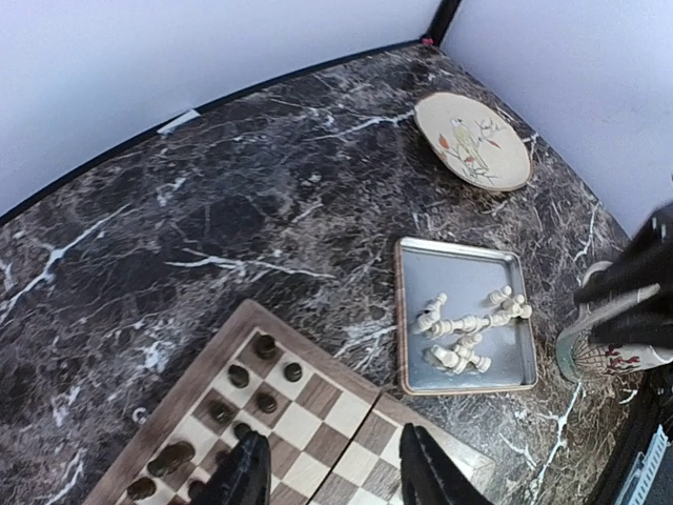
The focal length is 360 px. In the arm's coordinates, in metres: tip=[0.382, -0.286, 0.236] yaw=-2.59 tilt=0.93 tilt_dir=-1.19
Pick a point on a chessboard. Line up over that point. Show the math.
Chessboard: pixel (260, 378)
Going straight down, the gripper lands at: (282, 436)
Error right in the image ≈ -0.020 m
Error up in the image ≈ 0.048 m
Image right, in the arm's axes = (cos(yaw), sin(yaw)) = (cos(-2.59), sin(-2.59)) = (-0.852, -0.524)
Image up, in the arm's axes = (-sin(yaw), cos(yaw)) = (0.524, -0.852)
Move = error right × image right + error up × image up = -0.020 × (-0.852, -0.524) + 0.048 × (0.524, -0.852) = (0.042, -0.030) m
New position = tip + move = (0.382, -0.286) + (0.042, -0.030) = (0.424, -0.316) m
Distance to move = √(0.042² + (-0.030)²) = 0.052 m
Lined up already (within 0.02 m)? 0.052 ≥ 0.02, so no
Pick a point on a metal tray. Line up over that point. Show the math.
Metal tray: pixel (466, 273)
Going straight down, the gripper lands at: (282, 436)
Error right in the image ≈ 0.209 m
Error up in the image ≈ 0.171 m
Image right, in the arm's axes = (cos(yaw), sin(yaw)) = (cos(-2.59), sin(-2.59)) = (-0.852, -0.524)
Image up, in the arm's axes = (-sin(yaw), cos(yaw)) = (0.524, -0.852)
Move = error right × image right + error up × image up = 0.209 × (-0.852, -0.524) + 0.171 × (0.524, -0.852) = (-0.088, -0.255) m
New position = tip + move = (0.382, -0.286) + (-0.088, -0.255) = (0.294, -0.541) m
Distance to move = √((-0.088)² + (-0.255)²) = 0.270 m
Lined up already (within 0.02 m)? 0.270 ≥ 0.02, so no
